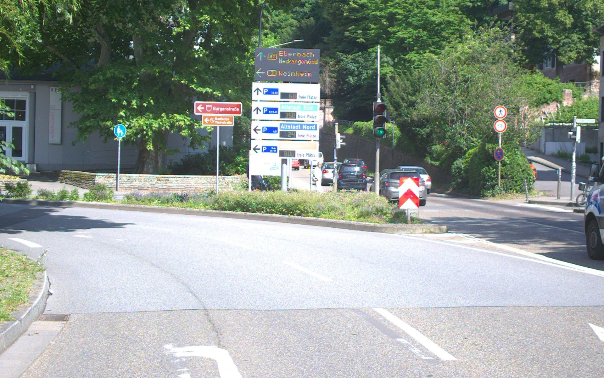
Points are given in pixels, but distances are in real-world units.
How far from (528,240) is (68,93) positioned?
40462 mm

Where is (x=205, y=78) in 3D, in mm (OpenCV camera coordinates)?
(-4499, -5056, 51357)

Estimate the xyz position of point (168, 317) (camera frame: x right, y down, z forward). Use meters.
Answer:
(-1.32, 1.32, 10.80)

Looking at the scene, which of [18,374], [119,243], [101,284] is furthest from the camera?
[119,243]

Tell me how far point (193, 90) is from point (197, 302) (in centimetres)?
4292

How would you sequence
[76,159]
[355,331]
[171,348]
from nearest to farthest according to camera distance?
[171,348]
[355,331]
[76,159]

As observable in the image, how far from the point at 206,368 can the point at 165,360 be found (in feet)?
1.48

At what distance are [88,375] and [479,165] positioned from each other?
47474mm

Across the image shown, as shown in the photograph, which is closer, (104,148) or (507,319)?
(507,319)

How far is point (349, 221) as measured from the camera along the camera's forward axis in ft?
89.3

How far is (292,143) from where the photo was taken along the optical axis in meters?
33.6

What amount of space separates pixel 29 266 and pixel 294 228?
12505 millimetres

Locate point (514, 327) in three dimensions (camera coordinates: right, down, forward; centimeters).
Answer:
(205, 135, 1029)

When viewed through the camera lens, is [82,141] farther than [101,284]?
Yes

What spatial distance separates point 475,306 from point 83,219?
65.4 feet

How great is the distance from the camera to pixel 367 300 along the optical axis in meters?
12.3

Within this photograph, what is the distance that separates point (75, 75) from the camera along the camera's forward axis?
188 feet

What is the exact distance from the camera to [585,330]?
33.1 feet

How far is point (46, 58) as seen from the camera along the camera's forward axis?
59.4 metres

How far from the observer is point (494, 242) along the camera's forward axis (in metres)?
22.4

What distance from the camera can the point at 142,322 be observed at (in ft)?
34.4

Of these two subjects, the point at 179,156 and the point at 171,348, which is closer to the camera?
the point at 171,348

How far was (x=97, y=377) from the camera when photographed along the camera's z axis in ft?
25.7
